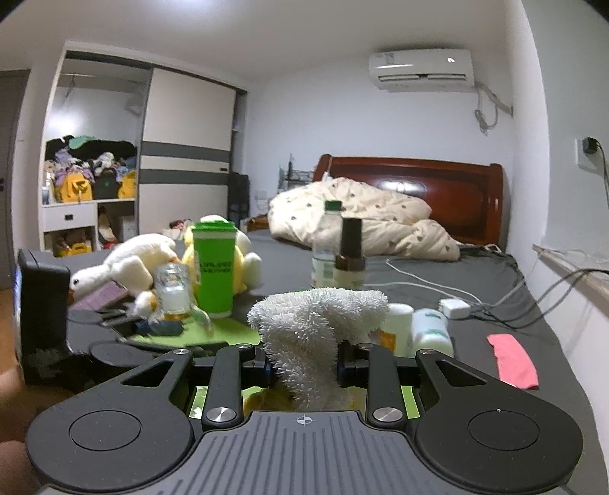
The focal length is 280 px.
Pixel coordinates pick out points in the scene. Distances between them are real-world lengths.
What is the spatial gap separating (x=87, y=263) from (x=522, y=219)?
184.3 cm

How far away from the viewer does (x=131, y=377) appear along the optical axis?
65 millimetres

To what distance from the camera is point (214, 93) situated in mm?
2407

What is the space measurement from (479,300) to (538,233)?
430 mm

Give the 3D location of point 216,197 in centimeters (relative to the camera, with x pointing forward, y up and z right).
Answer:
(273.0, 67.0, -88.3)

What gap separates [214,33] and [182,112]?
2.713 feet

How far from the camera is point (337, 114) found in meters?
2.21

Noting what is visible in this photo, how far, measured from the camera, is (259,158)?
108.53 inches

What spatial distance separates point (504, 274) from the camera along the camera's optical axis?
35.20 inches

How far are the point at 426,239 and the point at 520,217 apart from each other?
0.62 meters

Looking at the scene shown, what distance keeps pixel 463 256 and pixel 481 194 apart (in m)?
0.74

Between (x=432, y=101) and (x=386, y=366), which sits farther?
(x=432, y=101)

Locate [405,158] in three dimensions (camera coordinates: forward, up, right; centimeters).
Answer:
(192.1, 77.8, 75.1)

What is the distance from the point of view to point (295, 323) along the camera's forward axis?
0.10 meters

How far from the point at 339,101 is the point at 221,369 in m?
2.57

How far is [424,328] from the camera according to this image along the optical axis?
14.94 inches

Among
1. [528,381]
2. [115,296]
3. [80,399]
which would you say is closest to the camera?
[80,399]

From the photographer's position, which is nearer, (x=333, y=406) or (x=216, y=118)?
(x=333, y=406)

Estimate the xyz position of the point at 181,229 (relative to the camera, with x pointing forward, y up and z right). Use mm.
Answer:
(2358, 302, -1093)

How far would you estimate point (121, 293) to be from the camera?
48.5 cm

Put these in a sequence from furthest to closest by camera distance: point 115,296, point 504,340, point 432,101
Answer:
point 432,101 → point 115,296 → point 504,340

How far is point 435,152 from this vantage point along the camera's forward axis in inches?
72.19
